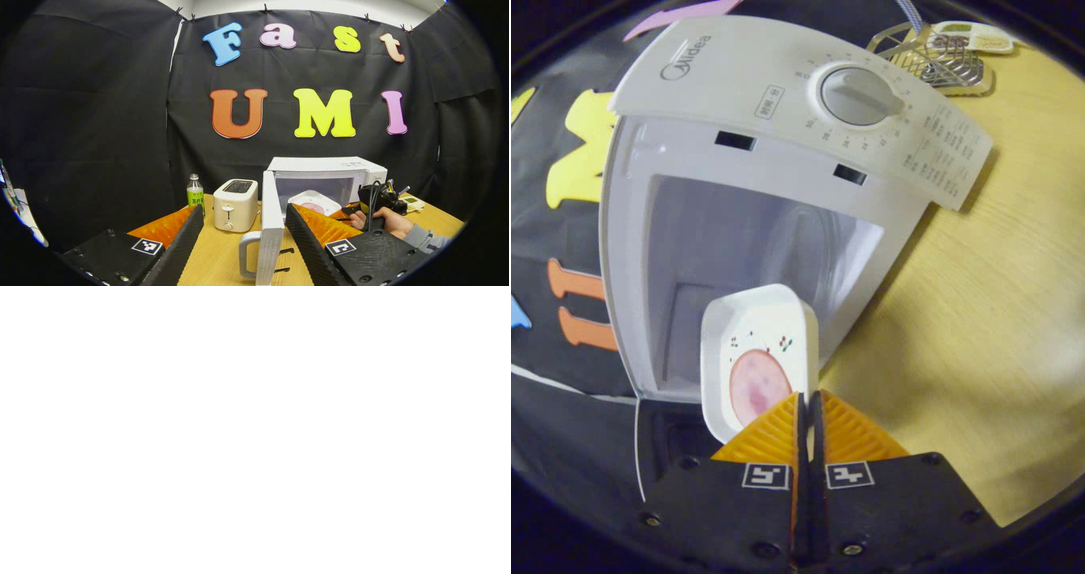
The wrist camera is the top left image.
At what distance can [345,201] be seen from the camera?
51.4 cm

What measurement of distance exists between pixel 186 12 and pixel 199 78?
723 mm

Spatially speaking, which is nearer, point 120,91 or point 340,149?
point 120,91

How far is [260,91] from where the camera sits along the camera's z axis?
88.1cm

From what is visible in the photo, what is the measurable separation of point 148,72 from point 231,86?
47.5 centimetres

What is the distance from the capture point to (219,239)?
44.3 cm

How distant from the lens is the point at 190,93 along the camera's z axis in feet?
2.864

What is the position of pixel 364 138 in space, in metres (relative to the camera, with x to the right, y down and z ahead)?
(0.588, -0.012, 0.789)

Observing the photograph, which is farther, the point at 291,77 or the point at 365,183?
the point at 291,77

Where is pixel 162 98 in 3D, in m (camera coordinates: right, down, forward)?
(-0.500, -0.268, 0.811)

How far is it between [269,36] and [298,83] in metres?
0.412

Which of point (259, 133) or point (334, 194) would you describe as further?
point (259, 133)

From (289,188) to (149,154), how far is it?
689 mm

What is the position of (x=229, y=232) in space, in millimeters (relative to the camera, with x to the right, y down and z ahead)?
(-81, 336, 490)

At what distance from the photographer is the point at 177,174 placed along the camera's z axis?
0.906 metres

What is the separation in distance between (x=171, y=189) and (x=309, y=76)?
3.539ft

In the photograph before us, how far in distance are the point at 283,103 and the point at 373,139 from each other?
1.801 feet

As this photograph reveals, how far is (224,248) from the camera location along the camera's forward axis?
1.306ft

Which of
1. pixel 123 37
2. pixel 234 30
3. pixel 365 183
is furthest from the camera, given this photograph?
pixel 234 30

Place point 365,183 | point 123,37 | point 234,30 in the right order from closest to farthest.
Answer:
1. point 365,183
2. point 123,37
3. point 234,30

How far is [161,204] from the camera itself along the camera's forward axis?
0.809 m

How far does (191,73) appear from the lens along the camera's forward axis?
2.865ft

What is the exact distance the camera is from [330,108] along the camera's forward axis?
83.3 cm
